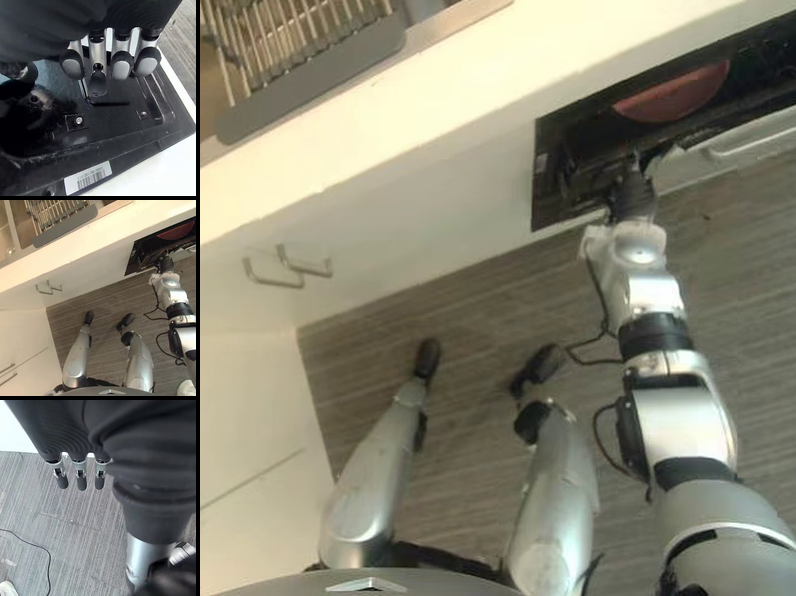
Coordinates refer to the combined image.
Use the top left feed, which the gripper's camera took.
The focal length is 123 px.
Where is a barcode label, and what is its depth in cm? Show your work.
Position in the image: (87, 178)
Edge pixels: (65, 187), (111, 168)
Size in pixels = sqrt((111 - 65)**2 + (187 - 168)**2) = 50 px
Actual size ~ 4.7 cm
Depth = focal length * actual size / size in pixels = 123 * 4.7 / 50 = 11.6 cm
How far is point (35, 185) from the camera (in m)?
0.079
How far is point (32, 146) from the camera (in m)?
0.112
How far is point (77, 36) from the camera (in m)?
0.063
